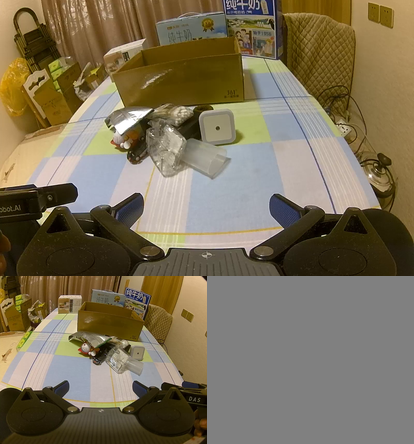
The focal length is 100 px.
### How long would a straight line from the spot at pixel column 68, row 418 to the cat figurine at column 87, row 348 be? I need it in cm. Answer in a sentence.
distance from the spot at pixel column 68, row 418 to the cat figurine at column 87, row 348 is roughly 30.6 cm

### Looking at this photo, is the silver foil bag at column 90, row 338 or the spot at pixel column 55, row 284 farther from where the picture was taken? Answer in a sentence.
Ranking the silver foil bag at column 90, row 338 and the spot at pixel column 55, row 284 by depth, the farther comes out as the spot at pixel column 55, row 284.

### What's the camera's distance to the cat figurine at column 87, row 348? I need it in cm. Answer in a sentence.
The cat figurine at column 87, row 348 lies at roughly 34.5 cm from the camera.

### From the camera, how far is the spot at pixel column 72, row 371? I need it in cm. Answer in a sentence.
Judging by eye, the spot at pixel column 72, row 371 is 30.4 cm from the camera.

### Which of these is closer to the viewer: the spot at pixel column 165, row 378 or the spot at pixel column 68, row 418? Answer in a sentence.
Measured from the camera, the closer of the spot at pixel column 165, row 378 and the spot at pixel column 68, row 418 is the spot at pixel column 68, row 418.

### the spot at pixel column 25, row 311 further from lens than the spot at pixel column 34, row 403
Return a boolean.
True

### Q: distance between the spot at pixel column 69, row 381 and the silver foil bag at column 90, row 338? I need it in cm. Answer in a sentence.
The silver foil bag at column 90, row 338 lies at a distance from the spot at pixel column 69, row 381 of about 16.2 cm.

